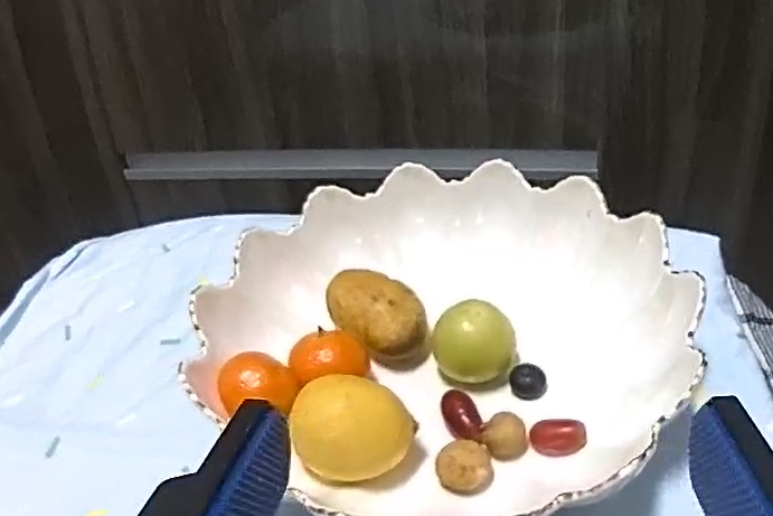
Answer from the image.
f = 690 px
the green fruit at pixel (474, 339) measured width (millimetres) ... 46
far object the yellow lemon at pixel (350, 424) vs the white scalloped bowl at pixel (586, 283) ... white scalloped bowl
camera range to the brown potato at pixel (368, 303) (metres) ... 0.403
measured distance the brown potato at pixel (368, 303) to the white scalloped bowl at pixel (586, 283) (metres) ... 0.136
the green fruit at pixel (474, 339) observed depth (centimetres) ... 37.4
